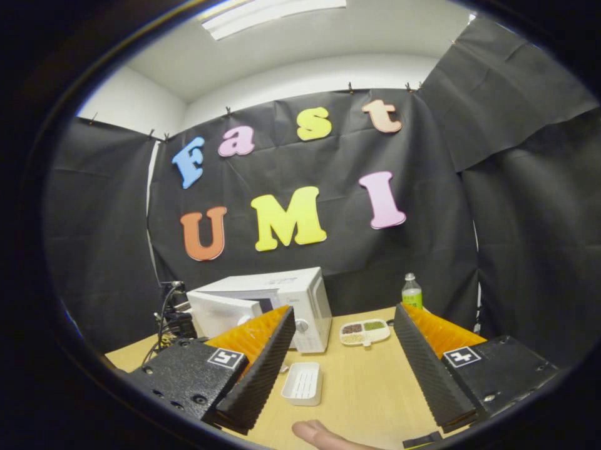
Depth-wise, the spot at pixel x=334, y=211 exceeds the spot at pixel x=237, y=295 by 12.7 in.
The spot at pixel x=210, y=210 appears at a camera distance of 39.0 in.
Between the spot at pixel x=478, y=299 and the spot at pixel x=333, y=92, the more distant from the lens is the spot at pixel x=333, y=92.
